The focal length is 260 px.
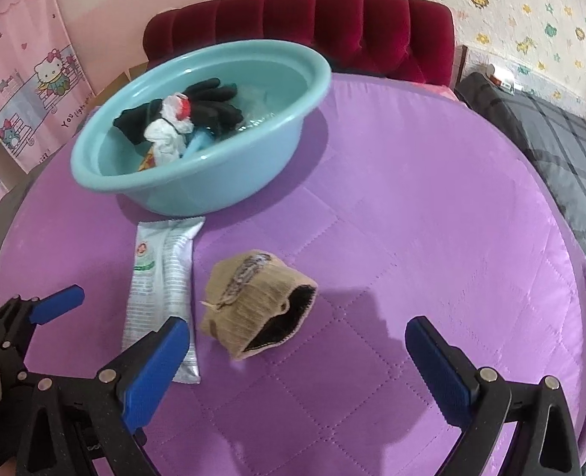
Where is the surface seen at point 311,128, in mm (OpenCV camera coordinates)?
(21, -123, 278)

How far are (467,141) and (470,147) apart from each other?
1.1 centimetres

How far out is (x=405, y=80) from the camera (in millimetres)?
751

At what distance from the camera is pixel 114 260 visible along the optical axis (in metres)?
0.21

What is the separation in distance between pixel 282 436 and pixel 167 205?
0.599ft

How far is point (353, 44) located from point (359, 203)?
798 millimetres

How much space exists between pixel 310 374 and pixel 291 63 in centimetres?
28.3

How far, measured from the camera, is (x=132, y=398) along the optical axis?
5.6cm

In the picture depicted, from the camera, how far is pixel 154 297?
17.4 centimetres

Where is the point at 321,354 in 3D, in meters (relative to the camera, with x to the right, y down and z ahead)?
(0.018, 0.073, 0.154)

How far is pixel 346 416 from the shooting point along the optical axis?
13.1 cm

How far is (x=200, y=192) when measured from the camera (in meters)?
0.18

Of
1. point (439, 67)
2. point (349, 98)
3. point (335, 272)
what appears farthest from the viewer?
point (439, 67)

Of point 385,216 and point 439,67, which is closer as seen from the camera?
point 385,216

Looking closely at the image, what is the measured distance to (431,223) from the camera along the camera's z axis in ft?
0.64

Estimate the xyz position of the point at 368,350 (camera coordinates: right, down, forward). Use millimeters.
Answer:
(47, 71, 151)

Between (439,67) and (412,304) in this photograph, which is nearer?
(412,304)

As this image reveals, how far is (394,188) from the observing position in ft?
0.72

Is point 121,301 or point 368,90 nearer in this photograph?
point 121,301

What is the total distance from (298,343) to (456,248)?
0.14 m

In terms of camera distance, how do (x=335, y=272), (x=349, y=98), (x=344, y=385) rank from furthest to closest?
(x=349, y=98), (x=335, y=272), (x=344, y=385)

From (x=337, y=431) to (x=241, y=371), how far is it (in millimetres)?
73

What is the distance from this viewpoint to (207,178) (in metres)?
0.16
